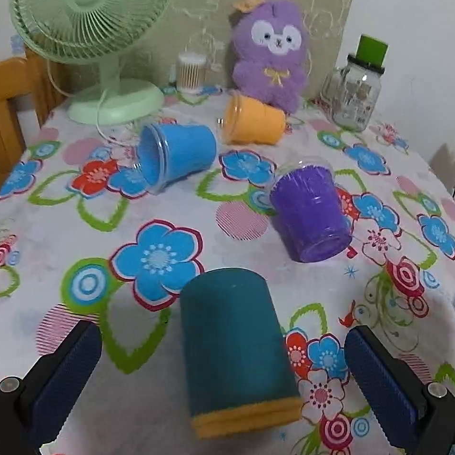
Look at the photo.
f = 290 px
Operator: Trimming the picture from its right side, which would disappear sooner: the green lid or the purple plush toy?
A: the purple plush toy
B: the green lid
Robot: B
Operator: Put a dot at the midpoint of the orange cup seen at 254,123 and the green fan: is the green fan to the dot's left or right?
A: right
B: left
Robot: B
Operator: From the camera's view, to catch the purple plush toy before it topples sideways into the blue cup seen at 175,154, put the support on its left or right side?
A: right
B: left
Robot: B
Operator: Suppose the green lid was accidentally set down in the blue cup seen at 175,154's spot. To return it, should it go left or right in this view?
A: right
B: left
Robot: A
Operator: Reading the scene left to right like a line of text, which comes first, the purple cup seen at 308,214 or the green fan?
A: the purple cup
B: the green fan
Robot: B
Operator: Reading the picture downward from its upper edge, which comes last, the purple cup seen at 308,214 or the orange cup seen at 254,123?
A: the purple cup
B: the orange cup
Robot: A
